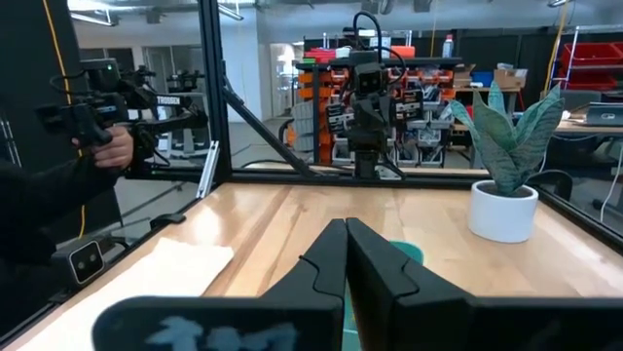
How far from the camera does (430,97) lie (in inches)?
85.34

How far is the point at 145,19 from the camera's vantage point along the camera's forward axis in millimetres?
4804

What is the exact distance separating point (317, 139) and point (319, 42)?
2.117 m

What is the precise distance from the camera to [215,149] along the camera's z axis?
2.532 ft

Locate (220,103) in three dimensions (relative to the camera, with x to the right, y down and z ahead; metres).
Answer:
(-0.221, -0.175, 0.753)

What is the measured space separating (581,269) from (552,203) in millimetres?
241

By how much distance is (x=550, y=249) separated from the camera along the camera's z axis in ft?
1.544

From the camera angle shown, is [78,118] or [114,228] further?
[114,228]

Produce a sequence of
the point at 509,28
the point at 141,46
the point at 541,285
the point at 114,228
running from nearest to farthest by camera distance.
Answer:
the point at 541,285, the point at 114,228, the point at 509,28, the point at 141,46

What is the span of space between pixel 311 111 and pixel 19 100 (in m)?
1.972

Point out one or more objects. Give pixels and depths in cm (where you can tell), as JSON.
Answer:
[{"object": "tupperware", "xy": [415, 252]}, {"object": "person", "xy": [73, 187], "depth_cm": 67.2}]

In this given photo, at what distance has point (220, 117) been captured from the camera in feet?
2.503

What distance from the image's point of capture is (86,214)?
218.3 centimetres

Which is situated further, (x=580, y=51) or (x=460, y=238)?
(x=580, y=51)

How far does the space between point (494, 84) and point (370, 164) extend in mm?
314

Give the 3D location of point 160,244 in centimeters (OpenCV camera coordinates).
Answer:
(-22.9, 10.1, 47.0)

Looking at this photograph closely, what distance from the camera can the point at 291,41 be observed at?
16.662 ft

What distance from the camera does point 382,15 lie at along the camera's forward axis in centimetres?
454.2
